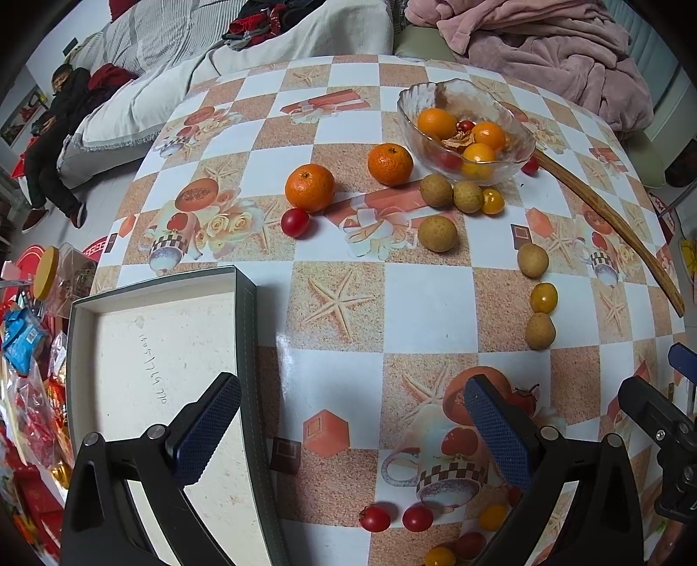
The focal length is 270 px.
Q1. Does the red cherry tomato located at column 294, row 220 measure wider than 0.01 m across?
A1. yes

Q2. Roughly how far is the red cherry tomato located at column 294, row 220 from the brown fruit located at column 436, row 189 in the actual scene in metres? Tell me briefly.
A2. About 0.11 m apart.

